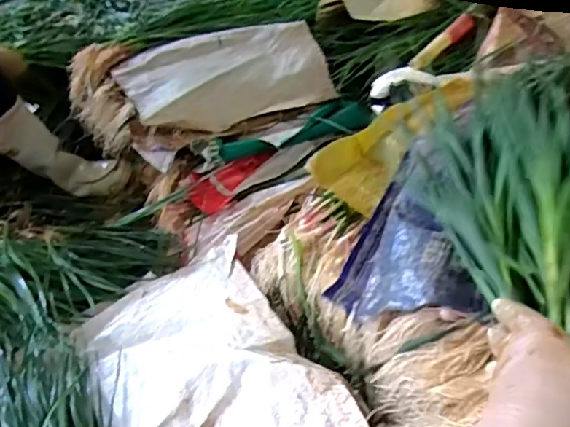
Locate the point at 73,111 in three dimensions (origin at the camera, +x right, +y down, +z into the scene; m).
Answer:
(-0.575, -0.277, 1.452)

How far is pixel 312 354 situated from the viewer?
0.701 meters

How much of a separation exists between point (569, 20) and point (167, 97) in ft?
3.045

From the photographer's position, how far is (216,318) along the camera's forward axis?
76.3cm

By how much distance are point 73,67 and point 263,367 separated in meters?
1.114

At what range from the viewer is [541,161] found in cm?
44.6

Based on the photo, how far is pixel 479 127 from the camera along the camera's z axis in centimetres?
58.1

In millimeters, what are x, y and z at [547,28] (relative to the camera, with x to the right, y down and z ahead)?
(570, -402, 1156)

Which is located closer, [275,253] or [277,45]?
[275,253]

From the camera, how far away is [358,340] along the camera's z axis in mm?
560

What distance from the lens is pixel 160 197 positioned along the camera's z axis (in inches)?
48.16

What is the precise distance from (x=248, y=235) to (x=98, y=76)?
25.88 inches

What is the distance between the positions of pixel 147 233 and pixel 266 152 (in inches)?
12.98

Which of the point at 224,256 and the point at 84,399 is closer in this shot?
the point at 84,399

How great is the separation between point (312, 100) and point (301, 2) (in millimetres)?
492

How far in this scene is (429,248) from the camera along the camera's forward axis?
515mm

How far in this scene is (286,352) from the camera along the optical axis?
0.627 metres

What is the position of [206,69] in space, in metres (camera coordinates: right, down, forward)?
(-0.195, -0.359, 1.330)

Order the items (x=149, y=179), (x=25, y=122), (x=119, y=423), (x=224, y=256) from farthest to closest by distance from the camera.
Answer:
1. (x=149, y=179)
2. (x=25, y=122)
3. (x=224, y=256)
4. (x=119, y=423)

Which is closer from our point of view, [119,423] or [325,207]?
[119,423]

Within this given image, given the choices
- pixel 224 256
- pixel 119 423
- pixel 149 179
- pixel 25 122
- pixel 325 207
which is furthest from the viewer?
pixel 149 179

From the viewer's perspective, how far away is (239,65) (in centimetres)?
135.2

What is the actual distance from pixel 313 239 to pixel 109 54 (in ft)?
3.142
